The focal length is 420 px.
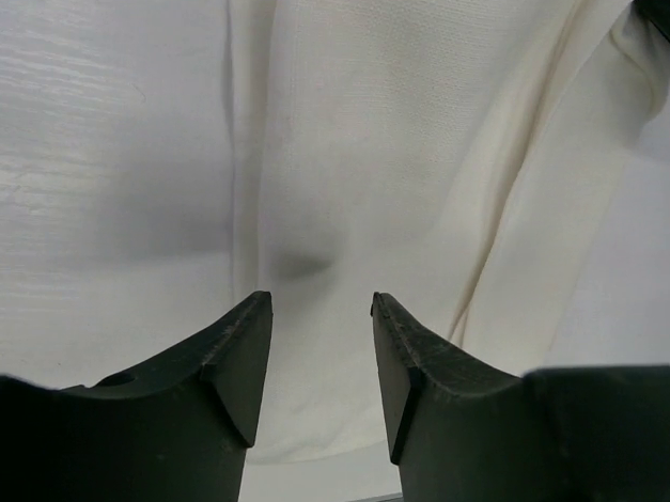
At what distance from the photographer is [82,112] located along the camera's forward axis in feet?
0.433

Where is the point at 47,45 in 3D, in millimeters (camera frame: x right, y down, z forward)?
(-84, -60, 122)

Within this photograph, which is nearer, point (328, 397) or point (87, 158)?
point (87, 158)

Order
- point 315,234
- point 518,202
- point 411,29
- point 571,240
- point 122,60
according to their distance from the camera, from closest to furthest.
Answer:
point 122,60 → point 411,29 → point 315,234 → point 518,202 → point 571,240

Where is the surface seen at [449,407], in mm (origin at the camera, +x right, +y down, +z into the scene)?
(9, 12, 32)

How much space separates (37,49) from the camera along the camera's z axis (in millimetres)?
122

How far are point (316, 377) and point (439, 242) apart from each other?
8.9 cm

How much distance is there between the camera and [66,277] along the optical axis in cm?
15.2

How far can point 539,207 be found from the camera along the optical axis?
20.6 centimetres

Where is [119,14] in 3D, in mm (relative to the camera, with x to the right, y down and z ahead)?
(-64, -70, 124)

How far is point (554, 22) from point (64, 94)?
7.19 inches

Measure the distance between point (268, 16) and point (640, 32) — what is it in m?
0.163

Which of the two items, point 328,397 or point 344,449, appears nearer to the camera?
point 328,397

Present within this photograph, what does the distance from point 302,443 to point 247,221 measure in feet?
0.439

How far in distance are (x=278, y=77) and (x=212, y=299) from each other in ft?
0.300

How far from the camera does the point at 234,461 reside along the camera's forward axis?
60 mm

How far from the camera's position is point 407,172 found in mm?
179

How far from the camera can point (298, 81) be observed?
0.149m

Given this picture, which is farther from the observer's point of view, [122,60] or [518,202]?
[518,202]

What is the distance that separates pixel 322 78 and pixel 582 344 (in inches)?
9.89

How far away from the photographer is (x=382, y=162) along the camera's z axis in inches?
6.82

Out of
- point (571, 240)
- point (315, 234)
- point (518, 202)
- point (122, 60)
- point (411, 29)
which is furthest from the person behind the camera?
point (571, 240)

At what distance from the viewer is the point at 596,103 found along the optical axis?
0.193 metres
